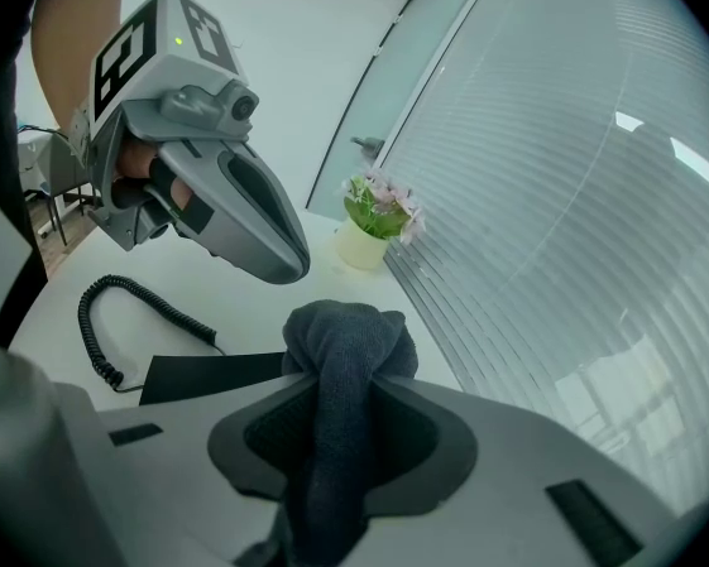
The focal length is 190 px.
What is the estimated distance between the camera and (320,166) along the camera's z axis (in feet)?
4.376

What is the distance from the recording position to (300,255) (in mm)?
113

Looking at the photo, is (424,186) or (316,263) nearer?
(316,263)

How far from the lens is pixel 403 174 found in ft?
1.690

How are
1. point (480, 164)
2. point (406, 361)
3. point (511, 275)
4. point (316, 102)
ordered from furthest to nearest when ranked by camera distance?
point (316, 102), point (480, 164), point (511, 275), point (406, 361)

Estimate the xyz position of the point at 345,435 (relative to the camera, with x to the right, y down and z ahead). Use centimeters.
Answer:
(-0.3, 7.0, 7.5)

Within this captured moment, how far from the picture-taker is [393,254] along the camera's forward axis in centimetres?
51.3

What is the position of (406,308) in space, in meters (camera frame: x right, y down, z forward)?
(0.105, 0.052, 0.382)

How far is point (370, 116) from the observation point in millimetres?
807

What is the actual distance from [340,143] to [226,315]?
1451 millimetres

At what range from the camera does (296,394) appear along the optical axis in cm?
7.7

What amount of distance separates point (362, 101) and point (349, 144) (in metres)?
0.318

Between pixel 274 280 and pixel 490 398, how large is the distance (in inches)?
14.21

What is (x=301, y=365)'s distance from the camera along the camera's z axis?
110 millimetres

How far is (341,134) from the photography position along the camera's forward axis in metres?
1.148

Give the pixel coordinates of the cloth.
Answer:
(349,339)

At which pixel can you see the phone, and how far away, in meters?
[210,376], 0.106 meters

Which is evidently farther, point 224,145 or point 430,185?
point 430,185

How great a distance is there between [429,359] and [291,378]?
0.273 metres
